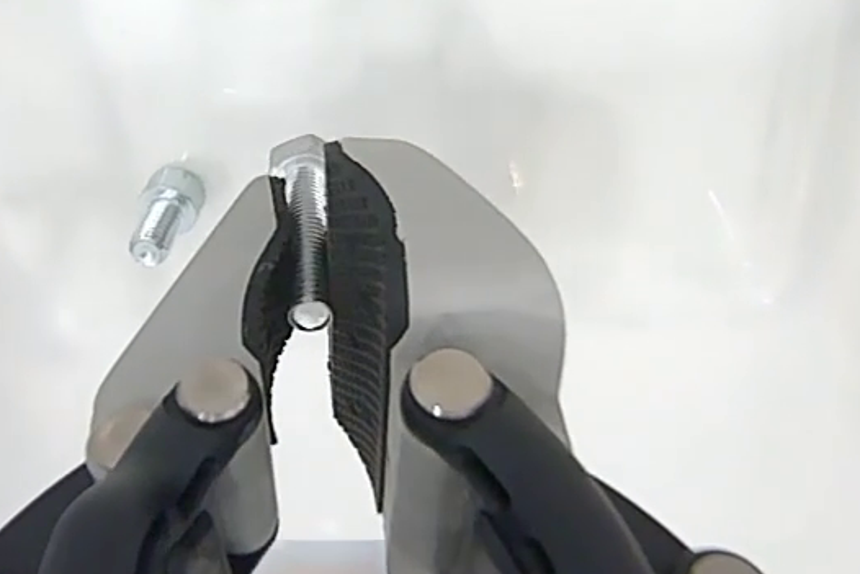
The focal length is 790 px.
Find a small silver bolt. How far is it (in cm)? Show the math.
Location: (170, 205)
Endpoints: (140, 264), (187, 169)
Size in the image = √((187 − 140)² + (264 − 169)²) = 106 px
True size ≈ 2.1 cm
Depth = focal length × true size / size in the image = 790 × 2.1 / 106 = 15.7 cm
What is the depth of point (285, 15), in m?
0.142
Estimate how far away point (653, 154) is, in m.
0.153
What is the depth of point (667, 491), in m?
0.210
